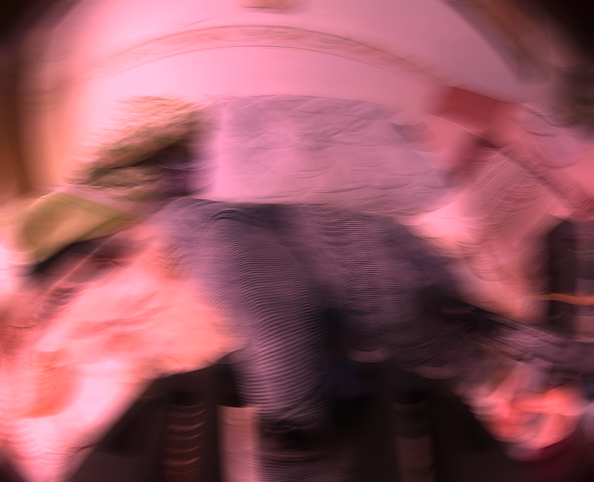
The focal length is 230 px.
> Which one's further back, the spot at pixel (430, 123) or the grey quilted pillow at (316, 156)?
the spot at pixel (430, 123)
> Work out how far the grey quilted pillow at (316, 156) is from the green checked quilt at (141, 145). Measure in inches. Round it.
16 inches
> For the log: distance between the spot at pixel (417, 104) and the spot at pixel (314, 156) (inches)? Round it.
32 inches
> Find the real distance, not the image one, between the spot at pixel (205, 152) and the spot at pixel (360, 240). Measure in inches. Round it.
18 inches
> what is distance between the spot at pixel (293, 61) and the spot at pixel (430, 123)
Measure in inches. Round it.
27 inches
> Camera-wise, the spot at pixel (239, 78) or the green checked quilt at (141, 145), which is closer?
the green checked quilt at (141, 145)
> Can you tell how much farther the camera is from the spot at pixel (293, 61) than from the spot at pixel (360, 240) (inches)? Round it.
18 inches
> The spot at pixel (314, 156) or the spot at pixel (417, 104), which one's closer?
the spot at pixel (314, 156)
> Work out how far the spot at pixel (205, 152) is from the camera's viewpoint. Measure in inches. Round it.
18 inches
